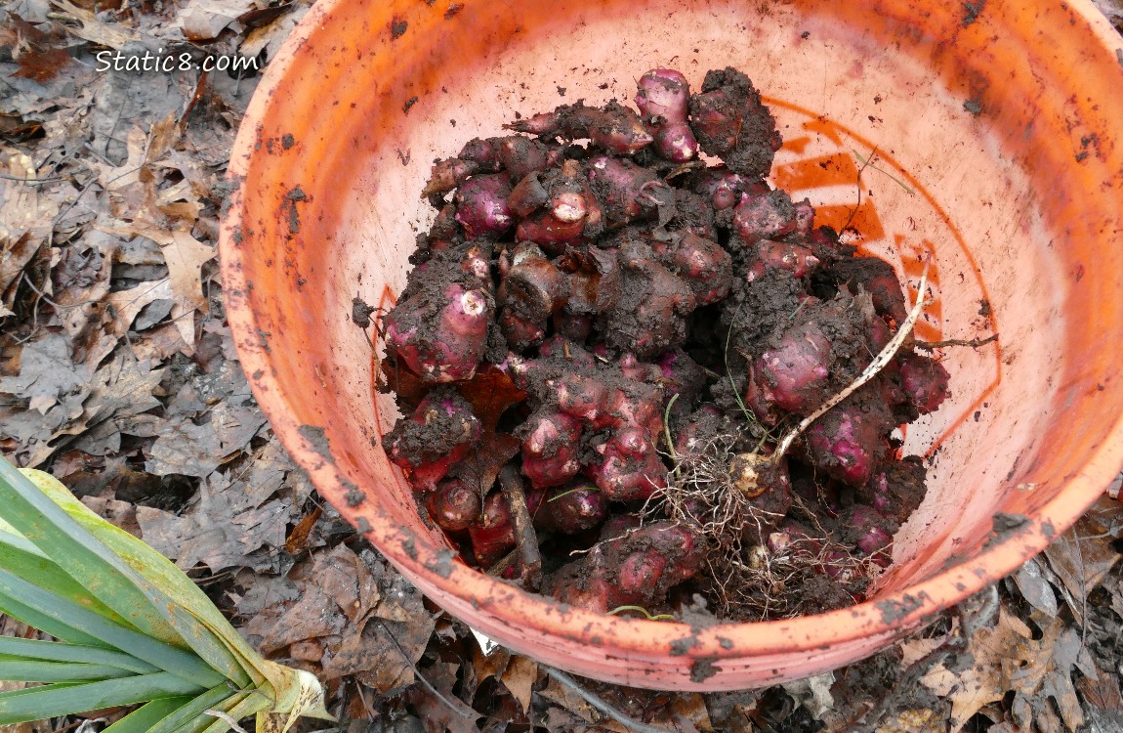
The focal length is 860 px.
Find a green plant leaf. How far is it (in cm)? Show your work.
Pixel: (157, 584)
Opposite edges: (0, 465), (265, 679)
Apparent size = √((265 - 0)² + (679 - 465)²) = 341 px
True size ≈ 12.2 cm
Distance = focal length · true size / apparent size = 860 · 12.2 / 341 = 30.8 cm
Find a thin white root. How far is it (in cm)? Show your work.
Pixel: (865, 373)
Opposite edges: (775, 461), (928, 261)
Apparent size = √((928 - 775)² + (461 - 261)²) = 252 px
True size ≈ 9.1 cm
Distance = focal length · true size / apparent size = 860 · 9.1 / 252 = 31.1 cm
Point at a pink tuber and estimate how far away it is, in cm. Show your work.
Pixel: (629, 569)
Opposite edges: (552, 593), (700, 545)
Apparent size = √((700 - 552)² + (593 - 545)²) = 156 px
True size ≈ 5.3 cm
Distance = focal length · true size / apparent size = 860 · 5.3 / 156 = 29.2 cm
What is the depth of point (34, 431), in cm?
42.6
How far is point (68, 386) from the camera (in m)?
0.44
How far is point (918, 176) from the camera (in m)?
0.36
